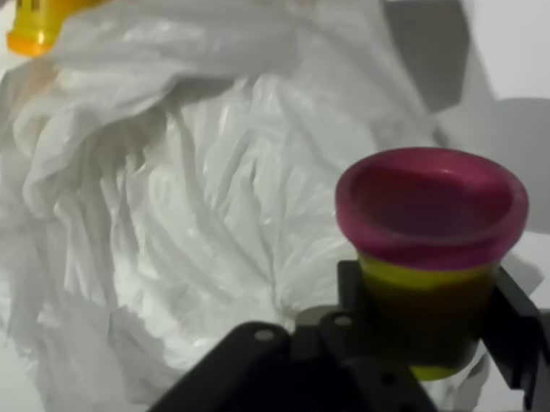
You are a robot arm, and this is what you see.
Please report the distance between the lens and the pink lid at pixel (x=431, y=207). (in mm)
146 millimetres
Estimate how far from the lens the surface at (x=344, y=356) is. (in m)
0.10 metres
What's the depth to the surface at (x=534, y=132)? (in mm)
239 millimetres
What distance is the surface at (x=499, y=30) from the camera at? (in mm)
227 millimetres
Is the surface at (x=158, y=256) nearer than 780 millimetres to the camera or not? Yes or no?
yes
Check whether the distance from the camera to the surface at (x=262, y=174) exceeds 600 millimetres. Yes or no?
no
